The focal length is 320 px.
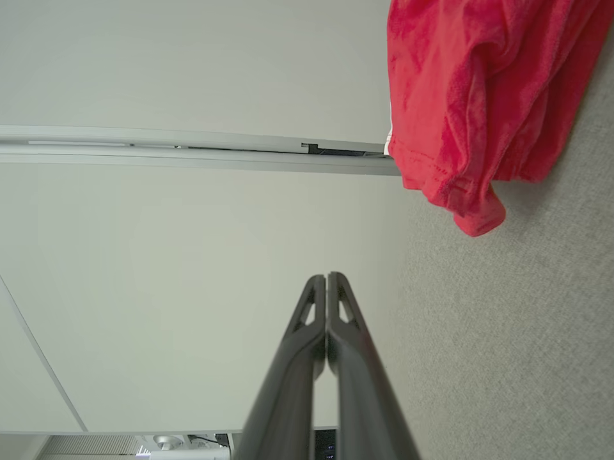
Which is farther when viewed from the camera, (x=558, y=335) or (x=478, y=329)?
(x=478, y=329)

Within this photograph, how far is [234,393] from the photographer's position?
93.9cm

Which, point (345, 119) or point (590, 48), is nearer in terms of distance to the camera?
point (590, 48)

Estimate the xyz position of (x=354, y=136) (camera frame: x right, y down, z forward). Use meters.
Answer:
(0.099, -0.197, 0.678)

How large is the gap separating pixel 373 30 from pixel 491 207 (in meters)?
0.575

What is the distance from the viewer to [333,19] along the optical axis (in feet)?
2.016

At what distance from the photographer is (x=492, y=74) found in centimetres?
15.3

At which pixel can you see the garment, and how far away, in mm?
[478,95], 150 mm

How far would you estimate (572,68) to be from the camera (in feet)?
0.493

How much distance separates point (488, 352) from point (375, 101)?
1.829ft

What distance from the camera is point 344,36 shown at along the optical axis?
624 millimetres

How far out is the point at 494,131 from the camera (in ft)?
0.531

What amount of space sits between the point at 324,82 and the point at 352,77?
5.6 cm

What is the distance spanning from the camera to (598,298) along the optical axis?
14.0 cm

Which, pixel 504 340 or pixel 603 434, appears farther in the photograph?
pixel 504 340

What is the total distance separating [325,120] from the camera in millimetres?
673

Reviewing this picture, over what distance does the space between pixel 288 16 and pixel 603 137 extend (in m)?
0.626

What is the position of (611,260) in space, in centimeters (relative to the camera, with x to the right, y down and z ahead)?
(14.1, 1.4, 13.3)
